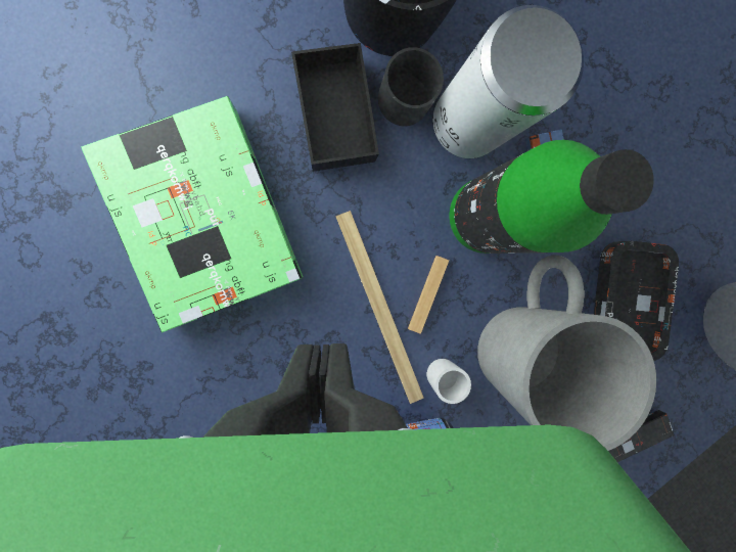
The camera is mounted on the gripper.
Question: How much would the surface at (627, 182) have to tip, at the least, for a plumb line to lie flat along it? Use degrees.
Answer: 90 deg

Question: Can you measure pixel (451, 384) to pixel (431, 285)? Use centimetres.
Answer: 9.2 centimetres

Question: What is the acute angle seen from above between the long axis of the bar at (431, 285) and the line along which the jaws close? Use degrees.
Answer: 68 deg

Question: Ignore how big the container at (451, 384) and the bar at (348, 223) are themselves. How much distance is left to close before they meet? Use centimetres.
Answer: 1.0 centimetres

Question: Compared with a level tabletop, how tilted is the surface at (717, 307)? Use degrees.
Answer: 90 deg

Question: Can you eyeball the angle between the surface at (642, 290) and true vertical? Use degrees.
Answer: 90 deg

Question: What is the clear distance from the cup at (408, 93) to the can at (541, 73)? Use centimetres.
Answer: 0.5 centimetres

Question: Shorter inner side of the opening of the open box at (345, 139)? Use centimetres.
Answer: 5.1 centimetres

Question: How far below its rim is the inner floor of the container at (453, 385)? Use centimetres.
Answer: 2.6 centimetres

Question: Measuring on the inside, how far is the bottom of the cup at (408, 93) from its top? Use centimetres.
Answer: 4.1 centimetres

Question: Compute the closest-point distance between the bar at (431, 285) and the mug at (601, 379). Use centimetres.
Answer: 5.5 centimetres

